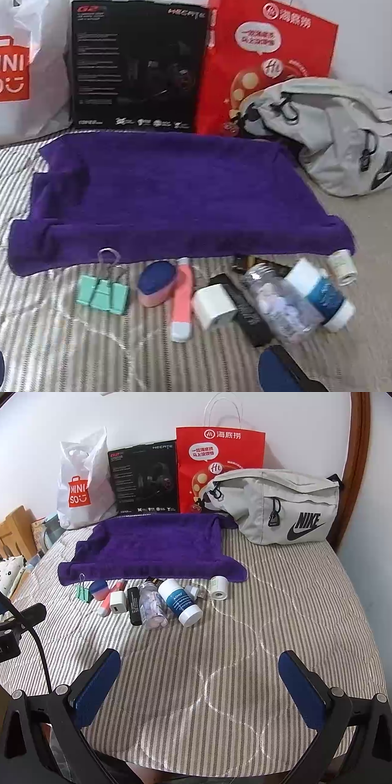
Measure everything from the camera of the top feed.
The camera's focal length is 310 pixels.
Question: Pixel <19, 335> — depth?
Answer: Approx. 198 millimeters.

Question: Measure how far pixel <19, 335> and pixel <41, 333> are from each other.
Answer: Approx. 20 millimeters.

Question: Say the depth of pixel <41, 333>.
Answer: Approx. 205 millimeters.

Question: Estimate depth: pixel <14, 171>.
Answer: Approx. 384 millimeters.

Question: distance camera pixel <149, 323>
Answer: Approx. 237 millimeters.

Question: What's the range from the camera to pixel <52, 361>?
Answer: Approx. 188 millimeters.

